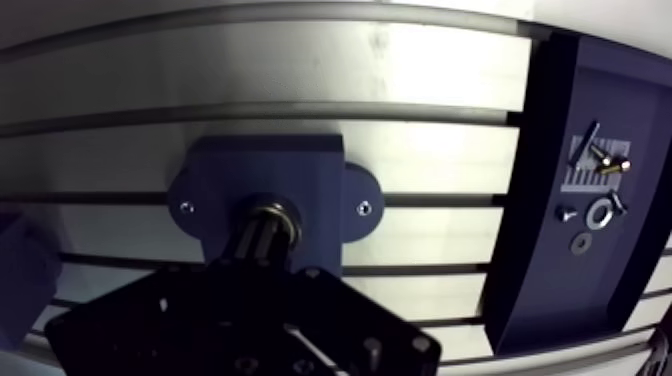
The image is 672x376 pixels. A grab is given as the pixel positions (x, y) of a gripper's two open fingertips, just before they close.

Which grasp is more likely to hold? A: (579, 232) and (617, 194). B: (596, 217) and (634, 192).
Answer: B

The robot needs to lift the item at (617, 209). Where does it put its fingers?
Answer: [[591, 217], [638, 189]]

